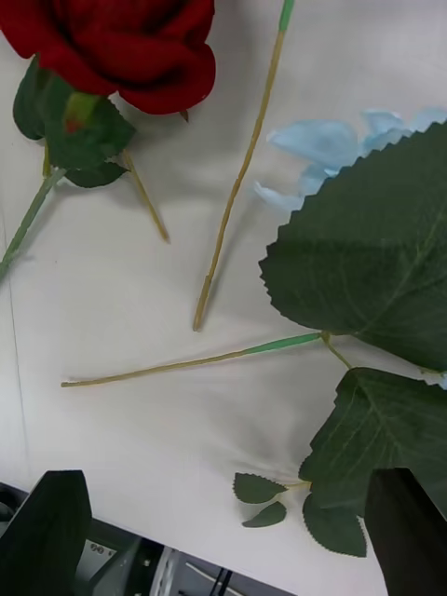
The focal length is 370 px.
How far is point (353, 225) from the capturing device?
109mm

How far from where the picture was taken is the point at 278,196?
0.19 m

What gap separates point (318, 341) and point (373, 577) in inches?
7.13

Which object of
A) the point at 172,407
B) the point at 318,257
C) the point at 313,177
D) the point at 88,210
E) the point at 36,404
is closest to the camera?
the point at 318,257

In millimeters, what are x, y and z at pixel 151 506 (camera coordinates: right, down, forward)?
(-54, 167, 293)

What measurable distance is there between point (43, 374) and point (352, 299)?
0.812ft

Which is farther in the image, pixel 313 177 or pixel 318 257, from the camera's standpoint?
pixel 313 177

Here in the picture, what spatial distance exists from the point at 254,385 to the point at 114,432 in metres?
0.12

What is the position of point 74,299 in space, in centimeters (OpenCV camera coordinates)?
(-10.0, 0.0, 25.2)

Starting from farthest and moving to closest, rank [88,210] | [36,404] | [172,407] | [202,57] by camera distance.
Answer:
[36,404], [172,407], [88,210], [202,57]

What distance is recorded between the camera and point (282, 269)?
0.13 m

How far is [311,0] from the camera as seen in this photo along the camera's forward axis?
163mm

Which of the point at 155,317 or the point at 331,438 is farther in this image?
the point at 155,317

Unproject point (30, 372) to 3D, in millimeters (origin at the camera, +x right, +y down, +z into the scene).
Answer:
(-148, 57, 286)

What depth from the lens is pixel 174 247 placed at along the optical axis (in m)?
0.22

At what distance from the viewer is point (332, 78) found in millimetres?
169

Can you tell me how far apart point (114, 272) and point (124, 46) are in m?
0.13

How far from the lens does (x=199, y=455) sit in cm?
26.2

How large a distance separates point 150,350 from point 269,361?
0.08m

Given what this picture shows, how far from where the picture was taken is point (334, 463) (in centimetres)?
16.5

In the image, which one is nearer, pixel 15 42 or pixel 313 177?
pixel 15 42

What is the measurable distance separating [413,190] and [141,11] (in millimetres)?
114

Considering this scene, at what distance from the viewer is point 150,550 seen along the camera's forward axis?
44.9cm
